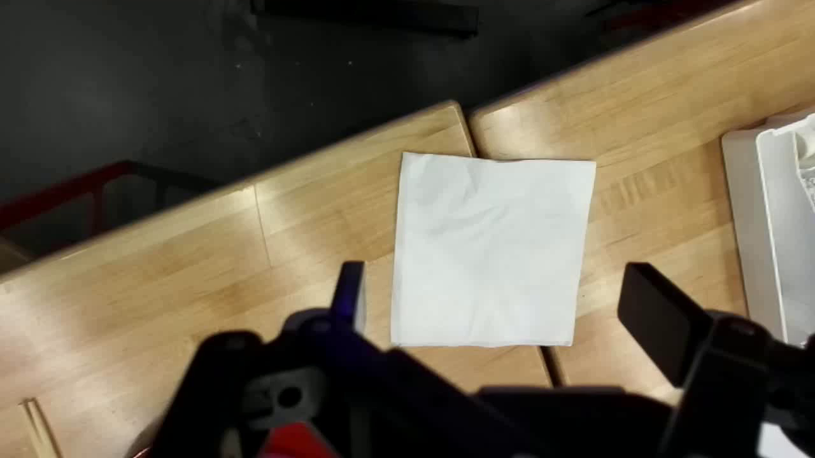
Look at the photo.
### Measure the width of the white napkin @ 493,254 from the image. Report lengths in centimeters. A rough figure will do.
I'd estimate 17 centimeters.

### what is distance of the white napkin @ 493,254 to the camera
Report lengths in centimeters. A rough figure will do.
The camera is 40 centimeters from the white napkin @ 493,254.

